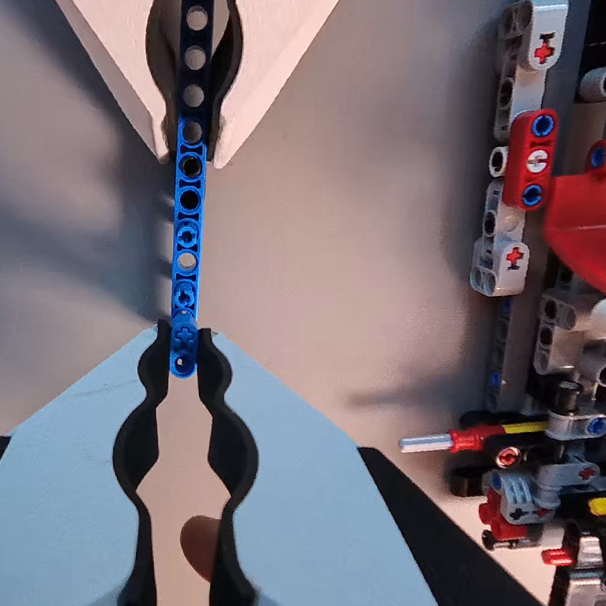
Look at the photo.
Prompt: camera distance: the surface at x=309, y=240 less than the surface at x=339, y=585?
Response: Nope

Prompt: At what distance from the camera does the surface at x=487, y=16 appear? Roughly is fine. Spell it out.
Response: Seven inches

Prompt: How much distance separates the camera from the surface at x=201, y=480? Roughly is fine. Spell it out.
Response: Seven inches

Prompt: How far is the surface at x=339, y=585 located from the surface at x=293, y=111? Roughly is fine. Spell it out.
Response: Five inches

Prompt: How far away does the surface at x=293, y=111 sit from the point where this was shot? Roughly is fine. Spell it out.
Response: Six inches

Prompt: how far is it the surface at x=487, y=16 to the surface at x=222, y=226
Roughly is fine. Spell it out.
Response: Three inches

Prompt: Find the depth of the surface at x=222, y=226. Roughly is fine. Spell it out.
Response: Seven inches

